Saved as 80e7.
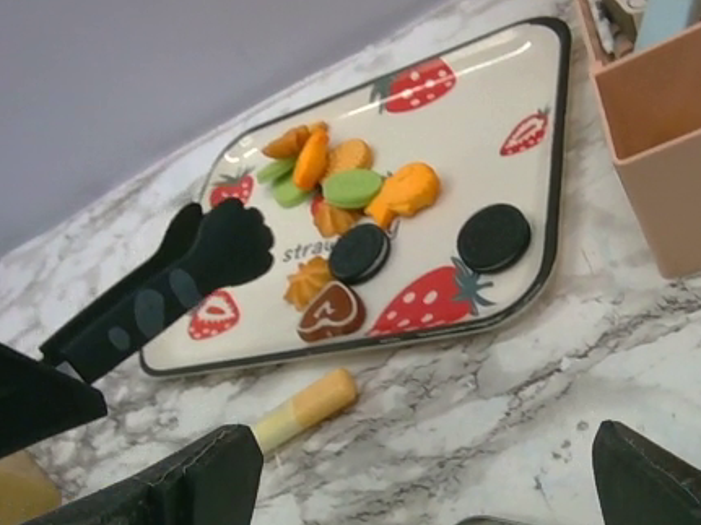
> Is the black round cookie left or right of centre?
Right
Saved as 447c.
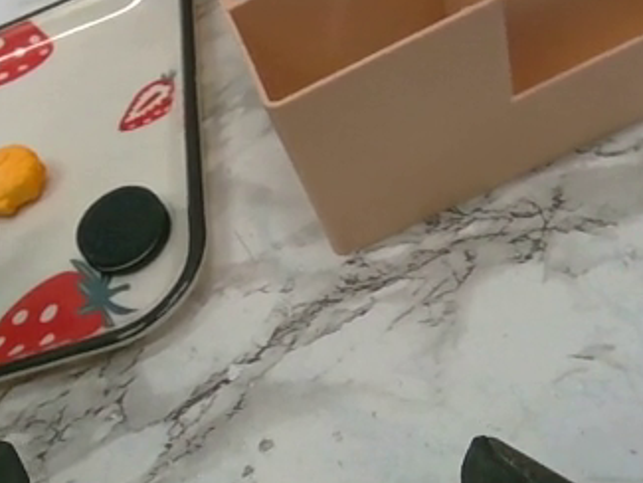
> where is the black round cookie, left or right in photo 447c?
Left
